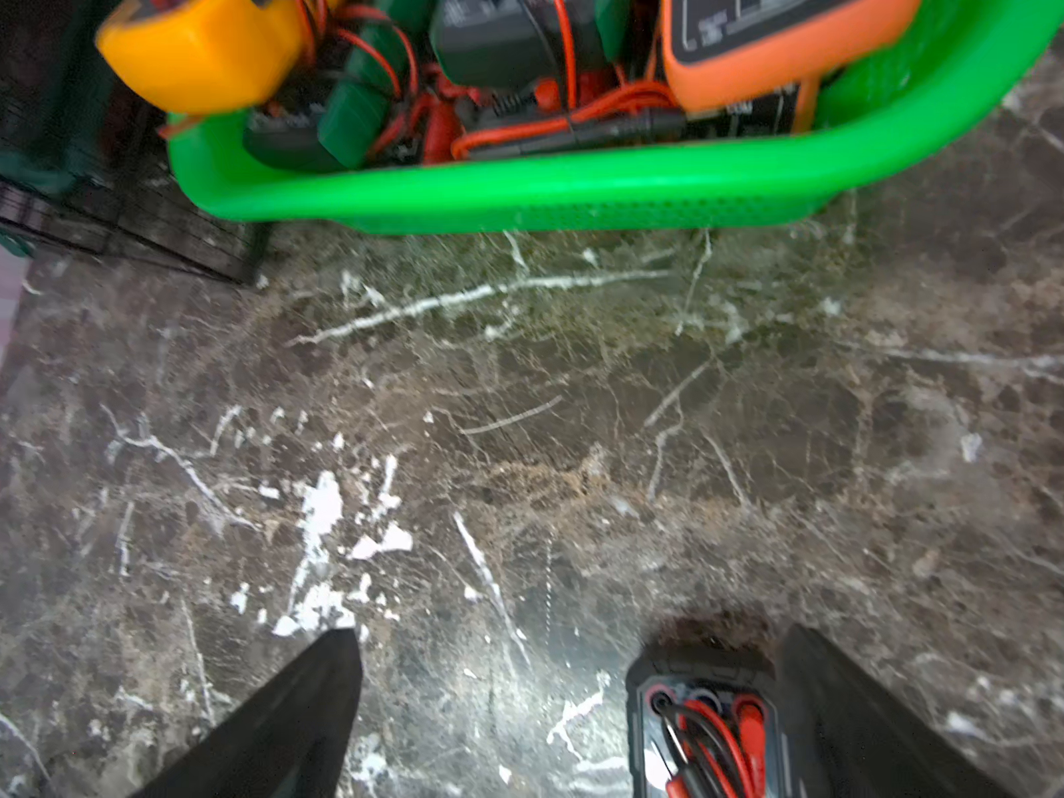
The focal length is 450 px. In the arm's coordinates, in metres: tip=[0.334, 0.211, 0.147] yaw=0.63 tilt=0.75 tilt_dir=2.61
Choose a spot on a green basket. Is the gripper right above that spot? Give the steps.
Green basket: at (911, 98)
Where the gripper would land: (664, 573)
Gap right in the image ≈ 0.087 m
Gap up in the image ≈ 0.132 m
Image right, in the arm's axes = (cos(yaw), sin(yaw)) = (cos(0.63), sin(0.63)) = (0.808, 0.589)
Image up, in the arm's axes = (-sin(yaw), cos(yaw)) = (-0.589, 0.808)
Move = gap right · image right + gap up · image up = 0.087 · (0.808, 0.589) + 0.132 · (-0.589, 0.808) = (-0.007, 0.158) m
New position = tip + move = (0.334, 0.211) + (-0.007, 0.158) = (0.327, 0.369) m
Distance to move = √((-0.007)² + 0.158²) = 0.158 m
Lined up (within 0.02 m)? 0.158 ≥ 0.02, so no
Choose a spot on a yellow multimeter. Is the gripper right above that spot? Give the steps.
Yellow multimeter: at (206, 56)
Where the gripper would land: (664, 573)
Gap right in the image ≈ -0.144 m
Gap up in the image ≈ 0.183 m
Image right, in the arm's axes = (cos(yaw), sin(yaw)) = (cos(0.63), sin(0.63)) = (0.808, 0.589)
Image up, in the arm's axes = (-sin(yaw), cos(yaw)) = (-0.589, 0.808)
Move = gap right · image right + gap up · image up = -0.144 · (0.808, 0.589) + 0.183 · (-0.589, 0.808) = (-0.224, 0.063) m
New position = tip + move = (0.334, 0.211) + (-0.224, 0.063) = (0.110, 0.274) m
Distance to move = √((-0.224)² + 0.063²) = 0.233 m
Lined up (within 0.02 m)? 0.233 ≥ 0.02, so no
